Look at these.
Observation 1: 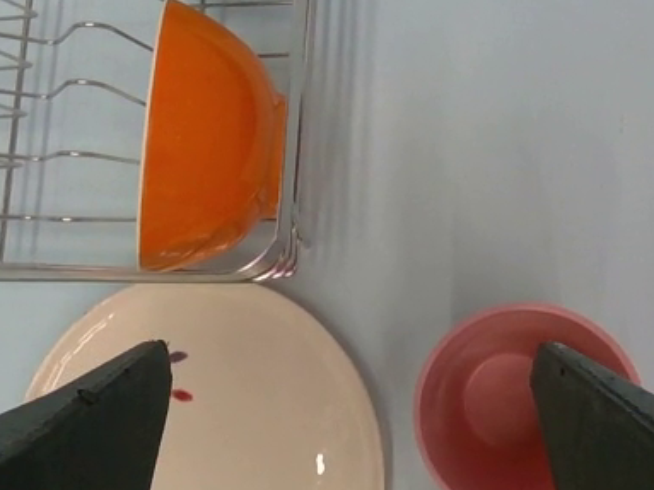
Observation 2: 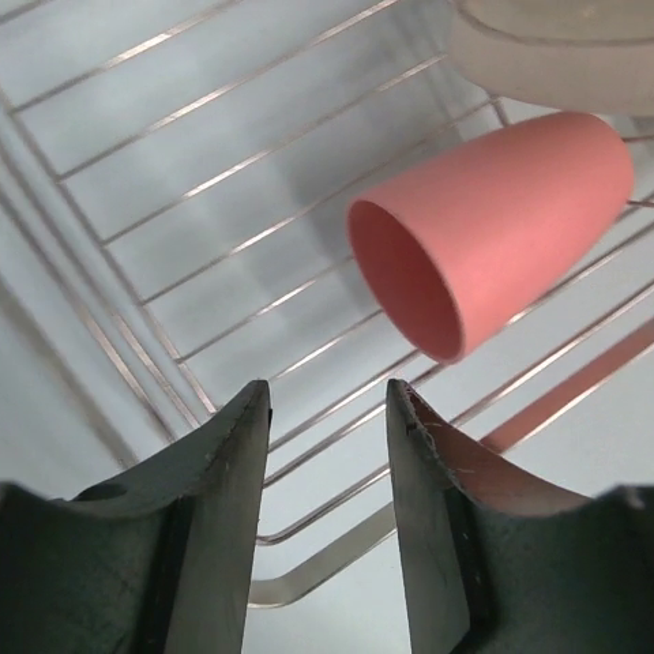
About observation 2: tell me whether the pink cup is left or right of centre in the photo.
right
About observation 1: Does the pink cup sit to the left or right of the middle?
right
